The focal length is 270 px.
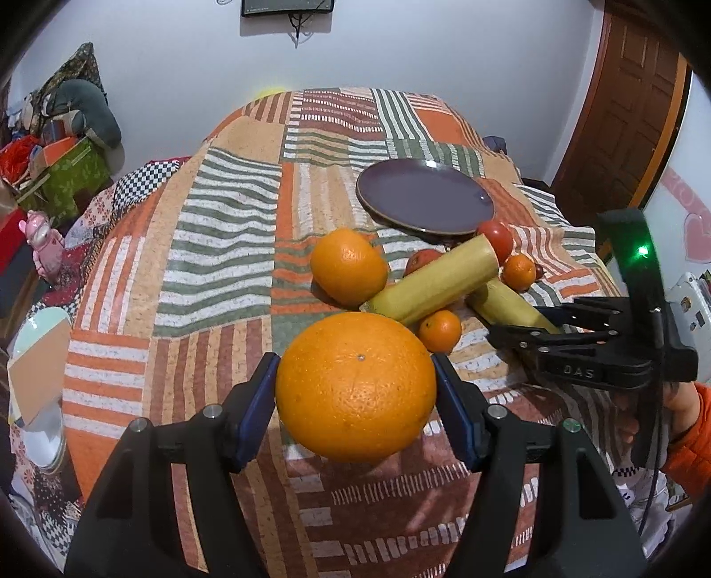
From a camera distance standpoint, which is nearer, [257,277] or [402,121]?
[257,277]

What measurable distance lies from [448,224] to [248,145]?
0.330 metres

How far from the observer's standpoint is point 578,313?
0.176 m

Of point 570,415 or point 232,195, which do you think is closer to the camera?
point 570,415

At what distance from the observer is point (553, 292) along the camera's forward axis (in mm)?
243

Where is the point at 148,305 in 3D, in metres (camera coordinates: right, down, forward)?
(-0.198, 0.018, 0.204)

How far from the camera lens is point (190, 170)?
288 millimetres

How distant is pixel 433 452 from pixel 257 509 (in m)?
0.118

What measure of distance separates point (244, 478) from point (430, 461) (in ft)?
0.388

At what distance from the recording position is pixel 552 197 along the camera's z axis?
44.1cm

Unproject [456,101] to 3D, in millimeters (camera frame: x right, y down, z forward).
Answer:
(566, -1053, 1217)

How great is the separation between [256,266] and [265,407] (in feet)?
0.615

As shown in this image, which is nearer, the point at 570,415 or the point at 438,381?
the point at 438,381

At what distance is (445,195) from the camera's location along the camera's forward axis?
1.165 feet

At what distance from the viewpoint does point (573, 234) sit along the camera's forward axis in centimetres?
33.5

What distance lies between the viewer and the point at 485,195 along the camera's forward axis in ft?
1.152

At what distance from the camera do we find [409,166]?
0.394 metres

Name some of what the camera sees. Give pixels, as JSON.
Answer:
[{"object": "wooden door", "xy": [622, 111]}, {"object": "glass", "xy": [42, 440]}]
